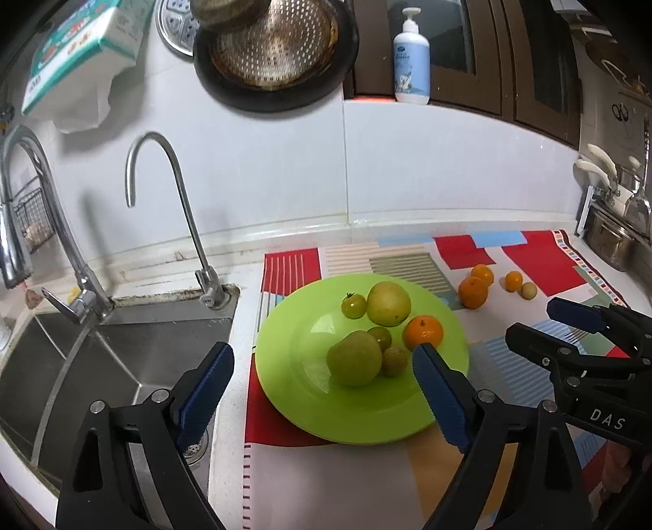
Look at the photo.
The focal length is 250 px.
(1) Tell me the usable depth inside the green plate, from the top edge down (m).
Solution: 0.016
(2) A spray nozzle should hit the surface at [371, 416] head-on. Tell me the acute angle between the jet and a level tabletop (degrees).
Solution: 70
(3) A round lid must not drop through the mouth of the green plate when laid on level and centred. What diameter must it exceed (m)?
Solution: 0.202
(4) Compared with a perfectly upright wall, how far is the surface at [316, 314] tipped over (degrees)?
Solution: 77
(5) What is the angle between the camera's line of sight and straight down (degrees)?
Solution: 56
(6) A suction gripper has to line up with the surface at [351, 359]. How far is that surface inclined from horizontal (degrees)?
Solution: 38
